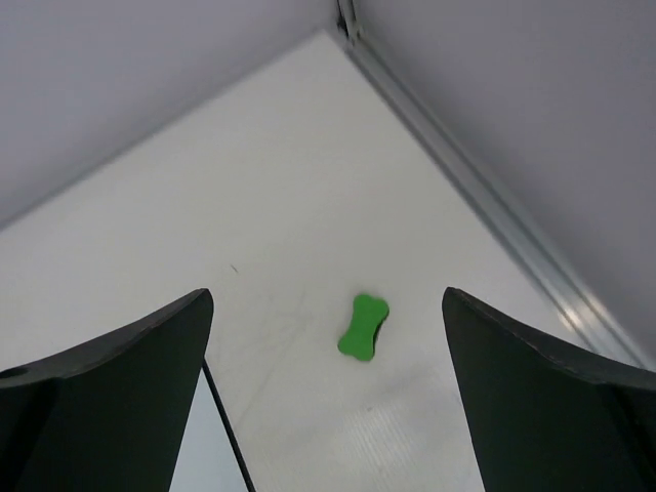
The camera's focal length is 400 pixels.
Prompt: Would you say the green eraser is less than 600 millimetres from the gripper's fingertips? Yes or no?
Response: Yes.

